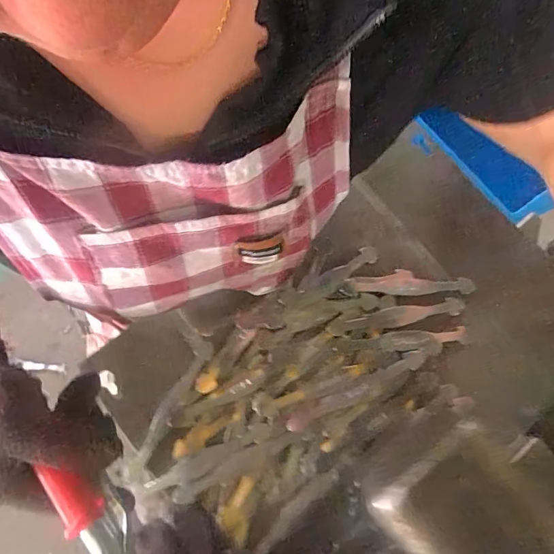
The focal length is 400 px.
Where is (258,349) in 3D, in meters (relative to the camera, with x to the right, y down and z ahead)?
(-0.018, 0.074, 0.410)

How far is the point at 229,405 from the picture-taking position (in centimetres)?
39.7

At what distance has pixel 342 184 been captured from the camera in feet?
1.026

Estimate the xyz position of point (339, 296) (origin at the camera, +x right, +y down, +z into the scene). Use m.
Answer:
(0.066, 0.020, 0.424)

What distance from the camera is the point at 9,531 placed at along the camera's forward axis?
1202 millimetres

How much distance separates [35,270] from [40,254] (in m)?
0.021

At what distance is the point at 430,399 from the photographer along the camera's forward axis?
395 millimetres

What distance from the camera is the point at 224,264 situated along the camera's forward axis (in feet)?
1.003

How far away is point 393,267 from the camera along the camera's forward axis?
0.439m

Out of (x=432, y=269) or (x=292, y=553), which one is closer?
(x=292, y=553)

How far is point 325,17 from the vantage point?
0.659ft

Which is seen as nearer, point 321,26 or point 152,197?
point 321,26

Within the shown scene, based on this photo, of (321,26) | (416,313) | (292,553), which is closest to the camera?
(321,26)

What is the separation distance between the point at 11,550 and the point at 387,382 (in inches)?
54.33

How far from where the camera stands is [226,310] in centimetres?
41.2

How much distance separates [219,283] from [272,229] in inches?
2.94

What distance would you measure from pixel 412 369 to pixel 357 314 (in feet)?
0.254

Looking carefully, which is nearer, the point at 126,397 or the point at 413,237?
the point at 126,397

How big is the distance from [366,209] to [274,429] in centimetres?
25.2

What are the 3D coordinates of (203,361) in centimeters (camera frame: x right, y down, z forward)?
(-7.5, 8.6, 40.6)

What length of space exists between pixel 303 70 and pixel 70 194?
146 millimetres

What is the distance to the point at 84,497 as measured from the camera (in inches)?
10.31

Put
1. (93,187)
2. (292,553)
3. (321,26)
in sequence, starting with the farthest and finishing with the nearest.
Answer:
(292,553) → (93,187) → (321,26)
